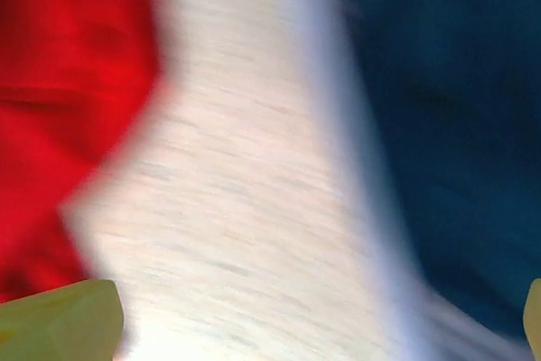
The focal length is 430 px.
After spinning the image half a turn, is the basket located at (448, 357) on the right-hand side? Answer: no
If this image were projected onto a see-through screen, is the red cloth located at (62, 38) on the right or left for viewers on the projector's side? Answer: left
If the photo were flipped vertically, which side would the basket located at (448, 357) be on, left or right? Answer: right
